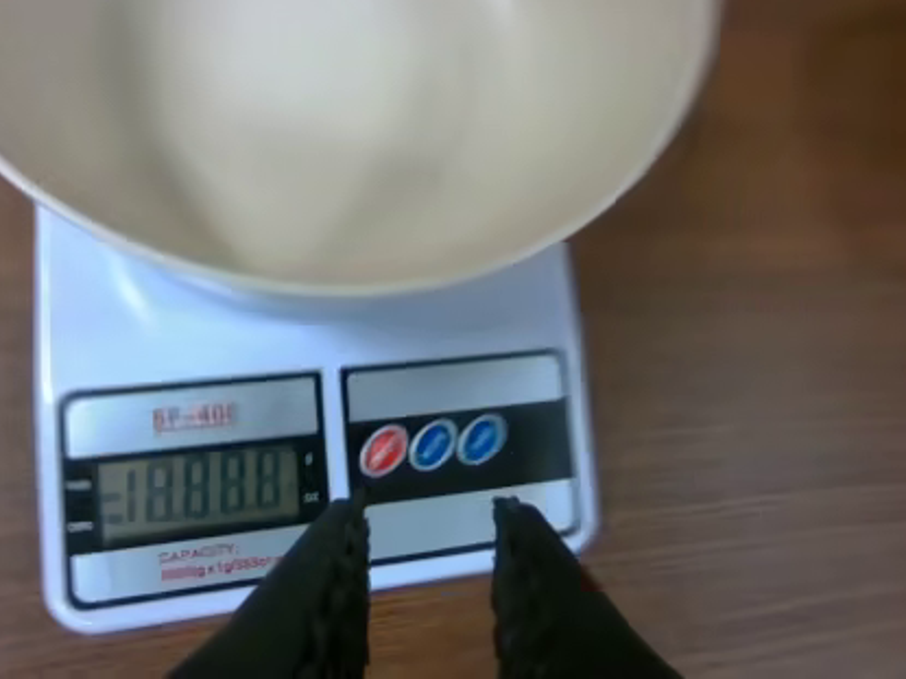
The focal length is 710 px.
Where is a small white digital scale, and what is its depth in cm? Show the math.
Pixel: (234, 407)
Opposite edges: (38, 422), (585, 401)
Span in pixels = √((585 - 38)² + (422 - 401)²) = 547 px
Actual span ≈ 15.2 cm
Distance from the camera = focal length · actual span / span in pixels = 710 · 15.2 / 547 = 19.7 cm
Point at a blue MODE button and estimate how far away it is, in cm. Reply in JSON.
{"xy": [487, 431], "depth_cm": 20.7}
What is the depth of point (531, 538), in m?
0.081
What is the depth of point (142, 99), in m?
0.189
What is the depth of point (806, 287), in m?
0.265
